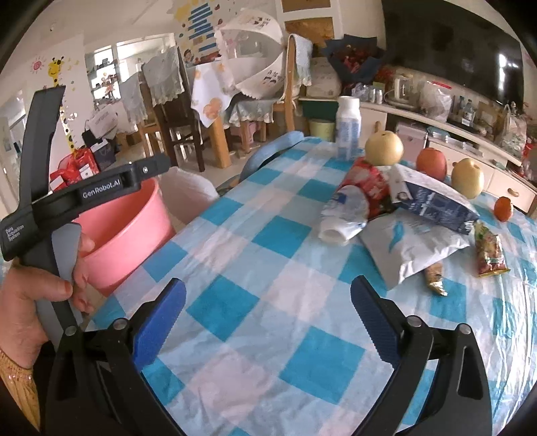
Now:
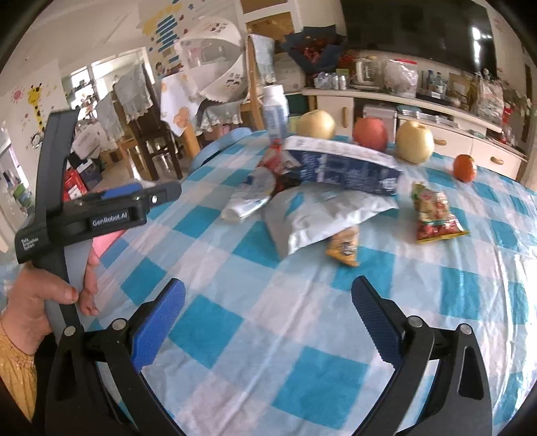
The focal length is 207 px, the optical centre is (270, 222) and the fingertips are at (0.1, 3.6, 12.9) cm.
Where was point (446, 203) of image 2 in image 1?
[500, 245]
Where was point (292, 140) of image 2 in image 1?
[400, 169]
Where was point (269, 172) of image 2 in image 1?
[361, 193]
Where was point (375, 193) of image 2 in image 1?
[457, 231]
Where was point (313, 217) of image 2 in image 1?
[416, 250]
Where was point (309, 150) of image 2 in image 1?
[422, 185]
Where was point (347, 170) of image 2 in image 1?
[445, 209]
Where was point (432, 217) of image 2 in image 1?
[491, 256]
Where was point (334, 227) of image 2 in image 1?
[432, 260]
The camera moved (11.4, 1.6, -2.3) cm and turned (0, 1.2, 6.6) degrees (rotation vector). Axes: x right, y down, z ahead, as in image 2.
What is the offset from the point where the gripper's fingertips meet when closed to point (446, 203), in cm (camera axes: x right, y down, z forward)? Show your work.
Match in image 1: (500, 245)
Lens distortion: too large to triangulate
Estimated depth ≈ 17.1 cm
Right of the camera ≈ 20.1 cm
Down from the camera ≈ -2.1 cm
From the fingertips = (right, down, depth) - fingertips = (20.1, -2.1, 17.1) - (0.1, 3.6, 12.9) = (20.0, -5.7, 4.2) cm
Between the fingers? no
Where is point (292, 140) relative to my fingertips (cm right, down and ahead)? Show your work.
Match in image 1: (400, 169)
Lens distortion: too large to triangulate
Estimated depth ≈ 22.4 cm
Right of the camera ≈ 2.6 cm
Down from the camera ≈ -9.4 cm
From the fingertips = (right, down, depth) - fingertips = (2.6, -9.4, 22.4) - (0.1, 3.6, 12.9) = (2.5, -13.0, 9.5) cm
Between the fingers? no
